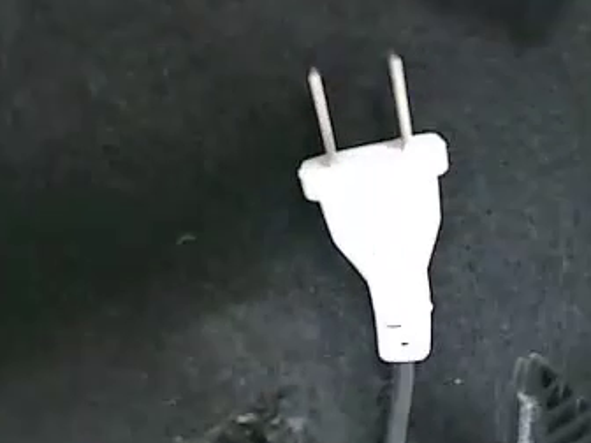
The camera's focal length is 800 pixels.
Give the depth of pixel <400, 30> relative to the camera. In inches, please. Reply in plain English.
=> Approximately 5.4 in.
Let me check the distance from pixel <428, 108> to pixel <248, 370>. In inches, please. Reply in plain English.
=> Best guess: 2.3 in.
Give me the range from the camera to pixel <248, 370>. In inches, please. Reply in plain English.
=> It's 5.8 in away.
How far back from the lens is pixel <561, 238>? In inches, please. Reply in plain English.
=> It's about 5.6 in away.
Looking at this photo, what's the depth of pixel <560, 273>? In inches, please. Reply in plain English.
=> The depth is 5.6 in.
